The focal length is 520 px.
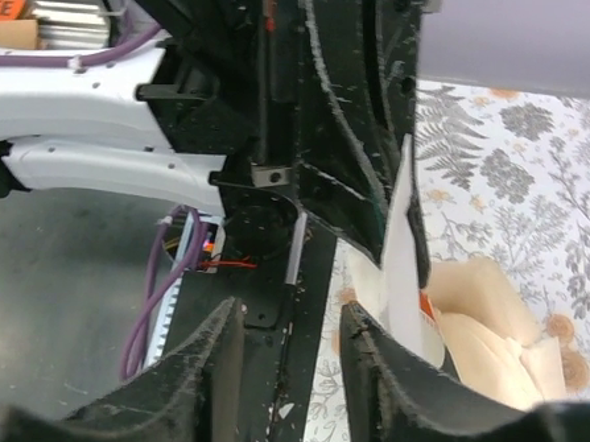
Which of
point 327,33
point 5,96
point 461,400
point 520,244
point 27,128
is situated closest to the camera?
point 461,400

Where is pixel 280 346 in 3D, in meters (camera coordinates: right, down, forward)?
(-0.014, 0.119, 0.486)

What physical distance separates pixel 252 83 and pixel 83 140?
6.88 inches

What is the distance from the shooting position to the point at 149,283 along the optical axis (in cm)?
52.1

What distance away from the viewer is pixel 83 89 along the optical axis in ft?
1.17

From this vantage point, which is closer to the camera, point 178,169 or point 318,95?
point 318,95

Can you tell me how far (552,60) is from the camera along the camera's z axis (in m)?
0.67

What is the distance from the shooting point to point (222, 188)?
1.353 feet

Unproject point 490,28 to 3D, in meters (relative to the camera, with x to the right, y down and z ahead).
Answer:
(0.243, -0.239, 0.652)

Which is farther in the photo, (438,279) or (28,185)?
(28,185)

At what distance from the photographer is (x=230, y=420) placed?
0.12 metres

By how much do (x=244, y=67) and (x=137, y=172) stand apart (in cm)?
16.6

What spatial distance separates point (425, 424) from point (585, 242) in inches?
21.83

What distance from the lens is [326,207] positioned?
0.806 feet

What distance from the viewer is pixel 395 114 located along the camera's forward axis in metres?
0.21

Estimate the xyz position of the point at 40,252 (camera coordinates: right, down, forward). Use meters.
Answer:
(-0.269, 0.034, 0.544)

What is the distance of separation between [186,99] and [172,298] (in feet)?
0.80

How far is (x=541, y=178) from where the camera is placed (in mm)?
580

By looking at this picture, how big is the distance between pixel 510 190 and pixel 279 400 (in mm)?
339

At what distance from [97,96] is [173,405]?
32.0cm

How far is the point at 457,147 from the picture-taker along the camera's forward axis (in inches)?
23.89

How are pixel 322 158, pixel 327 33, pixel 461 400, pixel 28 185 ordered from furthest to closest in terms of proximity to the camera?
pixel 28 185 > pixel 322 158 > pixel 327 33 > pixel 461 400

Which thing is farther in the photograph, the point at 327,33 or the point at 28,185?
the point at 28,185
